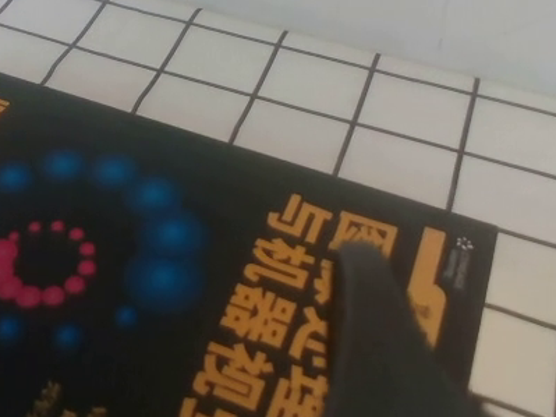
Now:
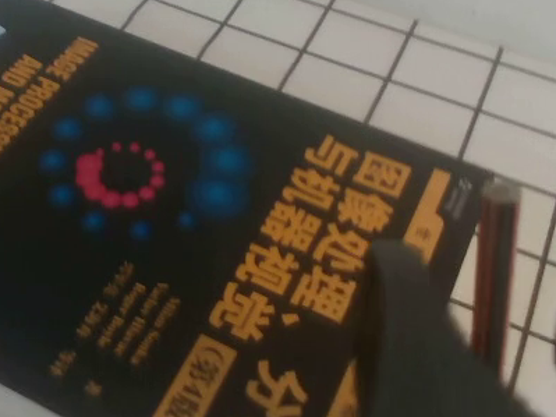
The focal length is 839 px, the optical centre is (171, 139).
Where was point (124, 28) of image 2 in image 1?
[44, 83]
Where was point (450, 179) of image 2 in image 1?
[446, 239]
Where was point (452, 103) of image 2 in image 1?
[431, 146]
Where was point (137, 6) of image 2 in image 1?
[58, 57]
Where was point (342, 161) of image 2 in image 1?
[313, 225]
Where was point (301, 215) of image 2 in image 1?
[270, 299]
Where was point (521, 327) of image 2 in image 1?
out of view
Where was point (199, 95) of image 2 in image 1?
[135, 156]
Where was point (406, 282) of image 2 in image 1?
on the gripper
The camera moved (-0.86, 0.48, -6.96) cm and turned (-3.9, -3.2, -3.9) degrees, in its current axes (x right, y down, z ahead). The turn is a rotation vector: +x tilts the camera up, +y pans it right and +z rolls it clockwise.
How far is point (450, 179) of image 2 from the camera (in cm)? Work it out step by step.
In image 1: (446, 239)
Lens distortion: small
Without the rotation = (446, 239) rotated by (3.9, 3.2, 3.9) degrees = (491, 203)
Parallax in x = 491 - 450 = 41 px
Pixels from centre = 491 - 171 = 320 px
Depth = (focal length × move right - pixels from centre × move ahead) / parallax = (839 × (-0.86) - 320 × (-6.96)) / 41 = (-721.54 - (-2227.2)) / 41 = 1505.66 / 41 = 36.7 cm
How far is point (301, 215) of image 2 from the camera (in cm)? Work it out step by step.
In image 1: (270, 299)
Lens distortion: small
Without the rotation = (270, 299) rotated by (3.9, 3.2, 3.9) degrees = (307, 249)
Parallax in y = 249 - 215 = 34 px
Pixels from centre = 249 - 139 = 110 px
Depth = (focal length × move down - pixels from centre × move ahead) / parallax = (839 × 0.48 - 110 × (-6.96)) / 34 = (402.72 - (-765.6)) / 34 = 1168.32 / 34 = 34.4 cm
